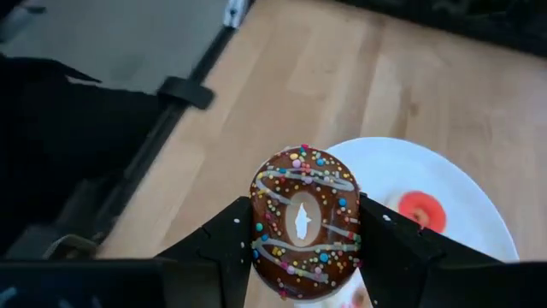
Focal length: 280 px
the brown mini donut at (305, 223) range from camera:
9.0 centimeters
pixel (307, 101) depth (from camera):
31.7 centimeters
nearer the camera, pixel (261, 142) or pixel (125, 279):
pixel (125, 279)
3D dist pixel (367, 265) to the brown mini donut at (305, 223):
2.3 centimeters
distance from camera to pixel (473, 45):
38.4 centimeters
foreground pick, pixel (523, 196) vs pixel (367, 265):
pixel (367, 265)
